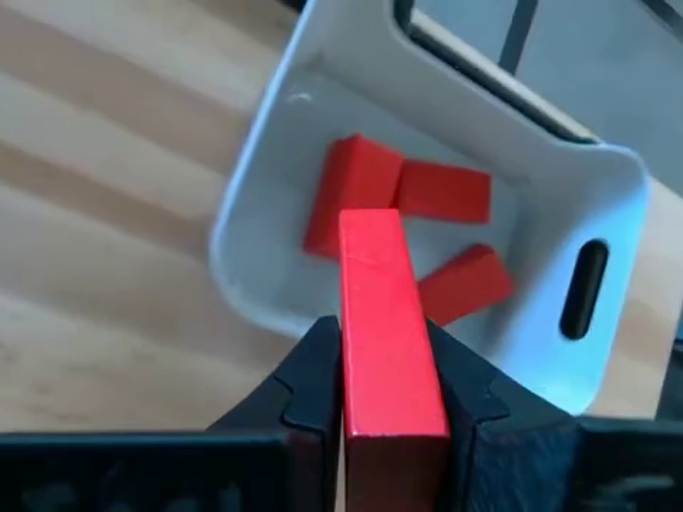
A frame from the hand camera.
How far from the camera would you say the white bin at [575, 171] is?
Somewhere near 26.3 centimetres.
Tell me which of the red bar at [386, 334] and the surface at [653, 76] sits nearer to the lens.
The red bar at [386, 334], it seems.
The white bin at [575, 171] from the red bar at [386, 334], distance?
About 22.8 centimetres apart.
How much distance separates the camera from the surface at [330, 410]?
Estimated at 6.5 centimetres.
